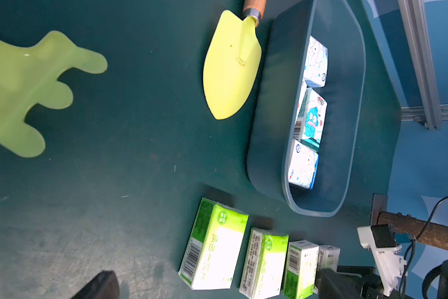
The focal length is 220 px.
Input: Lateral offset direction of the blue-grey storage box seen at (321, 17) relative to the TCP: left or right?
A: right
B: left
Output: A
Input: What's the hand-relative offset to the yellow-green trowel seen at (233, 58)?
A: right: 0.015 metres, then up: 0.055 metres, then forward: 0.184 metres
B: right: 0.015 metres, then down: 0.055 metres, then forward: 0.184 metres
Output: A
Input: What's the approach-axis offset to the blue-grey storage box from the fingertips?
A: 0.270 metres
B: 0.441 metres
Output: A
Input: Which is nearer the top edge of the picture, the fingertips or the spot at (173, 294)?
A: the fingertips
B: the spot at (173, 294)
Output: A
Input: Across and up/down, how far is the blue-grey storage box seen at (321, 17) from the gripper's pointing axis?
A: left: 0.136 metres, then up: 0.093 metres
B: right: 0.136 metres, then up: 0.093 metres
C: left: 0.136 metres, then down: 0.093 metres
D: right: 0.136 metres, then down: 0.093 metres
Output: B
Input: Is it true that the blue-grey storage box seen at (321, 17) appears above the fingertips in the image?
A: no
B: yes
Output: B
